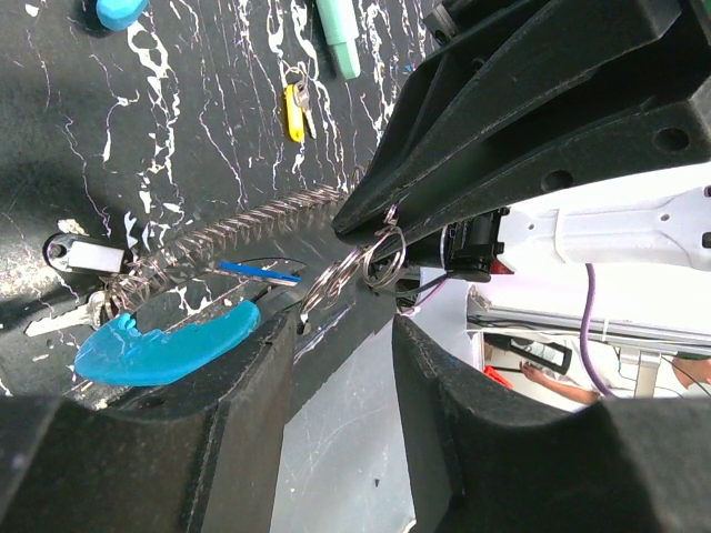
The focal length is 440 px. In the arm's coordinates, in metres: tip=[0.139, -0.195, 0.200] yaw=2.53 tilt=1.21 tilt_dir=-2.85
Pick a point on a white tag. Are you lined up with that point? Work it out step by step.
White tag: pixel (90, 259)
Where the gripper would land if lowered straight down: (68, 291)
Offset right in the image ≈ 0.010 m
Offset up in the image ≈ 0.018 m
Image right, in the arm's axes = (cos(yaw), sin(yaw)) = (cos(2.53), sin(2.53)) = (-0.819, 0.574)
Image up, in the arm's axes = (-sin(yaw), cos(yaw)) = (-0.574, -0.819)
Move = offset right × image right + offset up × image up = 0.010 × (-0.819, 0.574) + 0.018 × (-0.574, -0.819) = (-0.019, -0.009) m
New position = tip + move = (0.139, -0.195) + (-0.019, -0.009) = (0.120, -0.204) m
Length of the move = √((-0.019)² + (-0.009)²) = 0.021 m
Lined up (within 0.02 m)? 0.021 ≥ 0.02, so no
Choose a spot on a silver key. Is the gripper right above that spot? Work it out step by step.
Silver key: pixel (56, 322)
Where the gripper would land if lowered straight down: (68, 291)
Offset right in the image ≈ -0.007 m
Offset up in the image ≈ -0.017 m
Image right, in the arm's axes = (cos(yaw), sin(yaw)) = (cos(2.53), sin(2.53)) = (-0.819, 0.574)
Image up, in the arm's axes = (-sin(yaw), cos(yaw)) = (-0.574, -0.819)
Move = offset right × image right + offset up × image up = -0.007 × (-0.819, 0.574) + (-0.017) × (-0.574, -0.819) = (0.015, 0.010) m
New position = tip + move = (0.139, -0.195) + (0.015, 0.010) = (0.154, -0.185) m
Length of the move = √(0.015² + 0.010²) = 0.018 m
Lined up (within 0.02 m)? 0.018 < 0.02, so yes
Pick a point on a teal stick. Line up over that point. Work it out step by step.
Teal stick: pixel (339, 38)
Where the gripper would land if lowered straight down: (68, 291)
Offset right in the image ≈ 0.227 m
Offset up in the image ≈ 0.225 m
Image right, in the arm's axes = (cos(yaw), sin(yaw)) = (cos(2.53), sin(2.53)) = (-0.819, 0.574)
Image up, in the arm's axes = (-sin(yaw), cos(yaw)) = (-0.574, -0.819)
Move = offset right × image right + offset up × image up = 0.227 × (-0.819, 0.574) + 0.225 × (-0.574, -0.819) = (-0.315, -0.054) m
New position = tip + move = (0.139, -0.195) + (-0.315, -0.054) = (-0.176, -0.249) m
Length of the move = √((-0.315)² + (-0.054)²) = 0.320 m
Lined up before the move (within 0.02 m)? 0.320 ≥ 0.02, so no
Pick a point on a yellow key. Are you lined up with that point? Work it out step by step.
Yellow key: pixel (294, 111)
Where the gripper would land if lowered straight down: (68, 291)
Offset right in the image ≈ 0.188 m
Offset up in the image ≈ 0.149 m
Image right, in the arm's axes = (cos(yaw), sin(yaw)) = (cos(2.53), sin(2.53)) = (-0.819, 0.574)
Image up, in the arm's axes = (-sin(yaw), cos(yaw)) = (-0.574, -0.819)
Move = offset right × image right + offset up × image up = 0.188 × (-0.819, 0.574) + 0.149 × (-0.574, -0.819) = (-0.239, -0.014) m
New position = tip + move = (0.139, -0.195) + (-0.239, -0.014) = (-0.100, -0.209) m
Length of the move = √((-0.239)² + (-0.014)²) = 0.239 m
Lined up (within 0.02 m)? 0.239 ≥ 0.02, so no
